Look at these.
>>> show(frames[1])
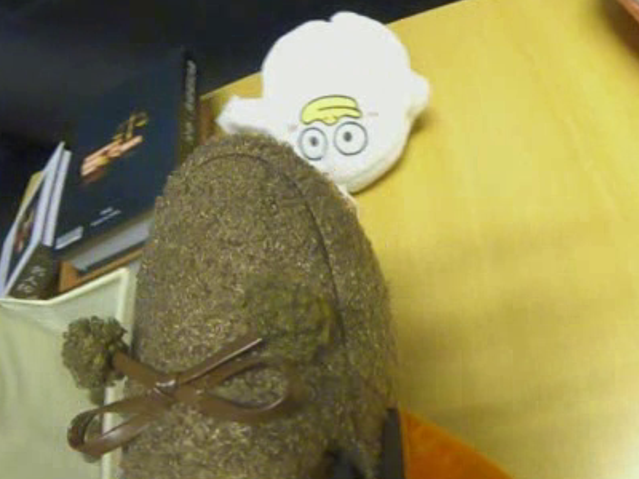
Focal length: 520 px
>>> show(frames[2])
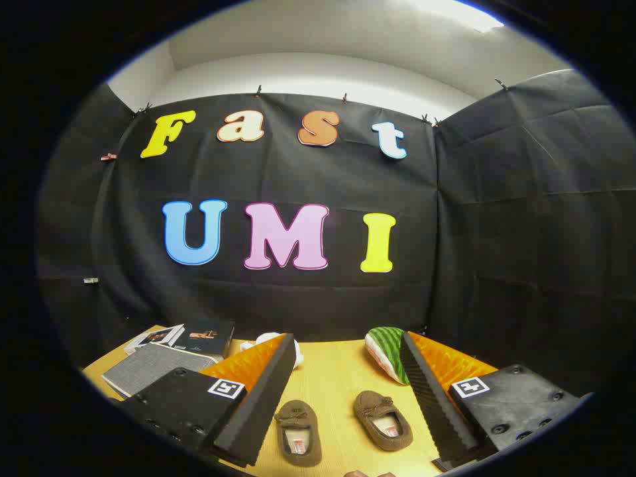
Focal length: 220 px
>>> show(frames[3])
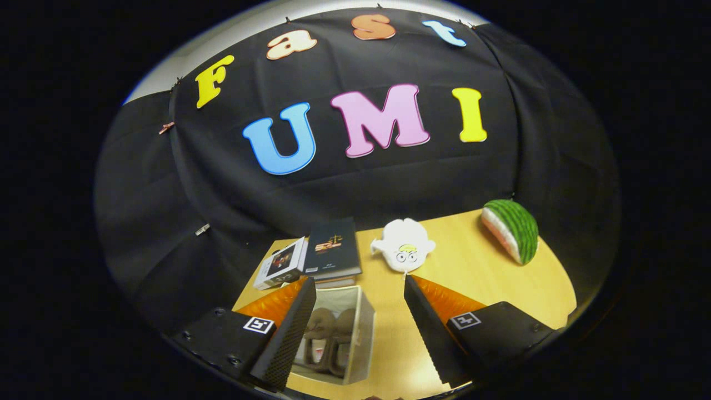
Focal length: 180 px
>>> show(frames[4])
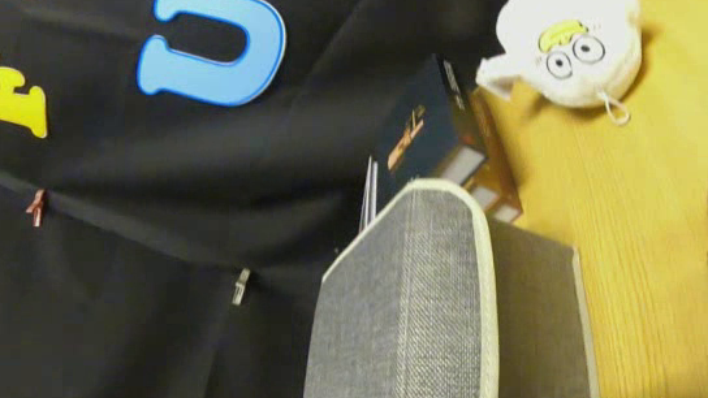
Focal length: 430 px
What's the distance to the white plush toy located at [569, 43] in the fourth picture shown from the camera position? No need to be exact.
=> Looks like 352mm.
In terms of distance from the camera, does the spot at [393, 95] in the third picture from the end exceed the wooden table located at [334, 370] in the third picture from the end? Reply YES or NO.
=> YES
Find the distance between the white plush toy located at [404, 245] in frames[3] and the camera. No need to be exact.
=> 513mm from the camera.
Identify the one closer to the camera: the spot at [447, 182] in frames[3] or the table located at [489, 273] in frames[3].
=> The table located at [489, 273] in frames[3] is the nearer one.
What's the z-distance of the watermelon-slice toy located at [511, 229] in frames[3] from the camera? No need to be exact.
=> 404mm from the camera.
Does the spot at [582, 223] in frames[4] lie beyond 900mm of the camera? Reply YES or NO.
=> NO
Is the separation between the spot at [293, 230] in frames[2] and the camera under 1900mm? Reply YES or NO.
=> YES
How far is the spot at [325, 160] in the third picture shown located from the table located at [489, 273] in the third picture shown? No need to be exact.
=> About 792mm.
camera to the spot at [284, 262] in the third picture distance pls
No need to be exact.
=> 559mm from the camera.
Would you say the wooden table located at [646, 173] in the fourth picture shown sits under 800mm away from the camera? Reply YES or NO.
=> YES
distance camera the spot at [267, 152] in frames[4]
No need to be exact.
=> Roughly 1012mm.
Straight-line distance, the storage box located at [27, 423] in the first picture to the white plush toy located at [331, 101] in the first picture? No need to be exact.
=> Approximately 431mm.
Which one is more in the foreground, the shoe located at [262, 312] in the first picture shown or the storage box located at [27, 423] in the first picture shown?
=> The shoe is nearer the lens.
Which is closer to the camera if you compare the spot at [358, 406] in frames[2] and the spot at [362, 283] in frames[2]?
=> Pretty sure it's the spot at [358, 406] in frames[2].
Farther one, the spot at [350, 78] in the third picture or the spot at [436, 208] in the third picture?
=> The spot at [436, 208] in the third picture is farther.
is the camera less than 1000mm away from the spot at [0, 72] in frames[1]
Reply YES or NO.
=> YES
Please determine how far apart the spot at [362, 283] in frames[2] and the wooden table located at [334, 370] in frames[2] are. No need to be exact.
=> They're about 529mm apart.
